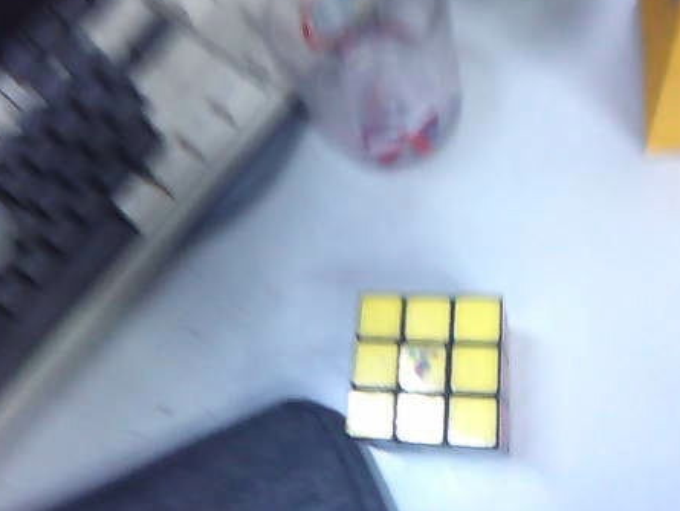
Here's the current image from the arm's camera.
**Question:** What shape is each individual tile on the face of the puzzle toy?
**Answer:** Square

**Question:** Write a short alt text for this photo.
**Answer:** Puzzle cube on a white desk near a keyboard and a clear glass.

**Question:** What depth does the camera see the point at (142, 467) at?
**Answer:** Around 31.8 centimeters.

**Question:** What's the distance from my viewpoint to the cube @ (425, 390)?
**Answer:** Around 25.9 centimeters.

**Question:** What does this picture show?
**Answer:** A blurry view of a white surface holding a puzzle cube with a mostly yellow face, a clear glass with red markings, part of a keyboard, a dark flat object and part of a yellow-orange object.

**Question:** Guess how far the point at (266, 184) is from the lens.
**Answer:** Around 37.7 centimeters.

